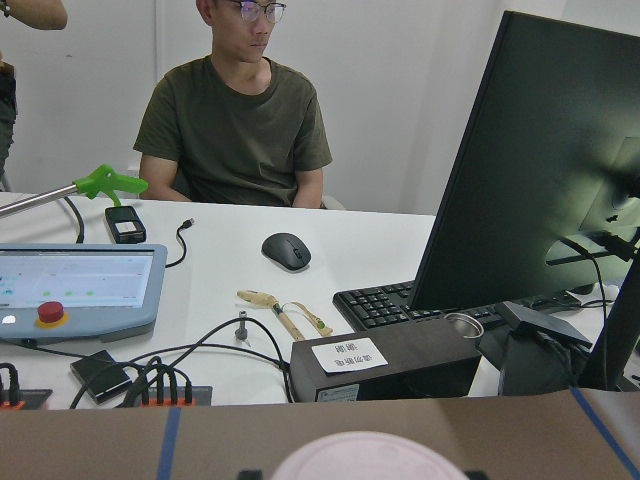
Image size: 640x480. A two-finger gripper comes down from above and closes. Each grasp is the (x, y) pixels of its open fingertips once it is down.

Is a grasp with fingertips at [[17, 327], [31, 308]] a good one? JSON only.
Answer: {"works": false, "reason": "misses"}

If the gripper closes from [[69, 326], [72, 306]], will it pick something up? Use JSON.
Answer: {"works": false, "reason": "slips"}

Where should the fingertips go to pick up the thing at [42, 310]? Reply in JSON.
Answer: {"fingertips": [[19, 323], [85, 315]]}

